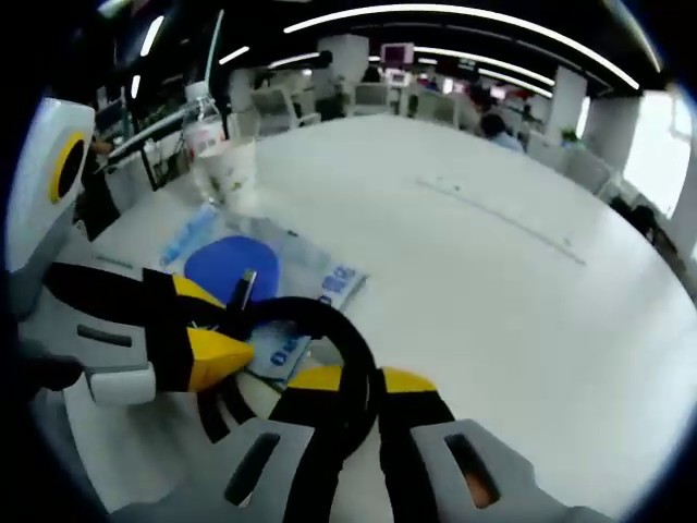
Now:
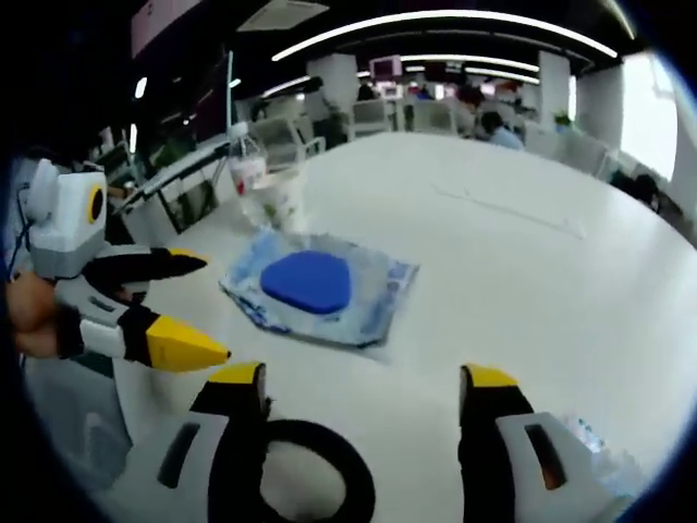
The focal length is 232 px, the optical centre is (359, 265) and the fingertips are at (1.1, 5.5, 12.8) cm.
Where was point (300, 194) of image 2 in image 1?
[250, 167]
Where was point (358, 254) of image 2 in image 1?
[296, 248]
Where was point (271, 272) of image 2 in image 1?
[198, 258]
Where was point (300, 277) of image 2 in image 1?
[222, 267]
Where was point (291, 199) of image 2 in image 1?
[237, 172]
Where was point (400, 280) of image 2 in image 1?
[336, 293]
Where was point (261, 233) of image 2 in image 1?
[201, 209]
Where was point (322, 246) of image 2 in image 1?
[259, 232]
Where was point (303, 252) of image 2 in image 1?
[236, 237]
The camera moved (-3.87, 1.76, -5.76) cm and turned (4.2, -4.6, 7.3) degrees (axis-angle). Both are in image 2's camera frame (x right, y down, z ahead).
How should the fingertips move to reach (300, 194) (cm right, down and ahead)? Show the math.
Same point in image 1: (250, 167)
Lens distortion: too large to triangulate
Depth by eye ≈ 31.1 cm
Right of the camera ≈ -8.4 cm
Down from the camera ≈ -10.1 cm
From the fingertips = (right, down, depth) − fingertips = (-8.4, -10.1, 31.1) − (1.1, 5.5, 12.8) = (-9.5, -15.6, 18.3) cm
Would closing now pinch that exact spot? no
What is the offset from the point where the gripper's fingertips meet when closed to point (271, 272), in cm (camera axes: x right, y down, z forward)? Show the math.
Same point in image 1: (198, 258)
Lens distortion: too large to triangulate
Depth by eye ≈ 25.3 cm
Right of the camera ≈ -10.0 cm
Down from the camera ≈ 0.9 cm
From the fingertips = (right, down, depth) − fingertips = (-10.0, 0.9, 25.3) − (1.1, 5.5, 12.8) = (-11.1, -4.6, 12.5) cm
Would closing now pinch that exact spot? no
